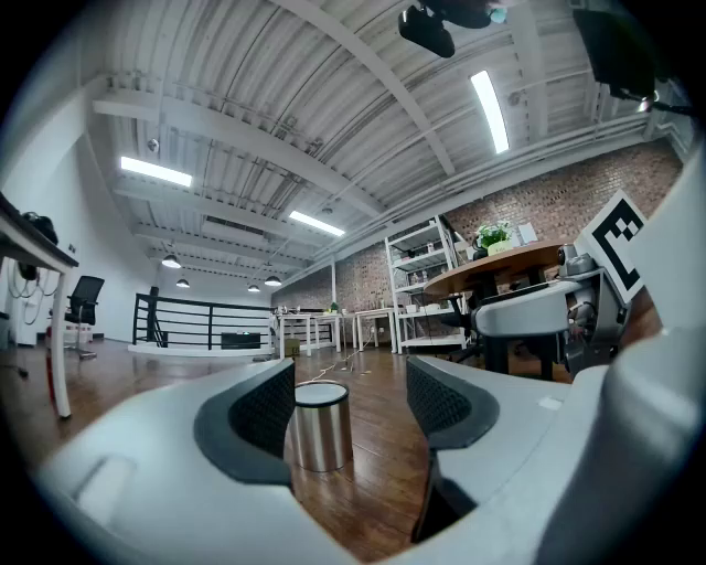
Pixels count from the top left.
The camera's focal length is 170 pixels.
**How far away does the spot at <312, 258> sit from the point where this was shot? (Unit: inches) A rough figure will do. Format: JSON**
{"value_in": 231}

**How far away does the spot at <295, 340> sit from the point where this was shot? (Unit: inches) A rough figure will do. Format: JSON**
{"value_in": 122}

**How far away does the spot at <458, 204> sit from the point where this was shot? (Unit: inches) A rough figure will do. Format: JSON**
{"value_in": 104}

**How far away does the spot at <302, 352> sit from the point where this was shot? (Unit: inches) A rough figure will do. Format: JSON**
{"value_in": 126}

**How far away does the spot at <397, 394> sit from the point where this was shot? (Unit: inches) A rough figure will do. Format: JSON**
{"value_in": 41}

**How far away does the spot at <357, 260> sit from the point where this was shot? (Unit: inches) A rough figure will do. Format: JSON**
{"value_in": 169}

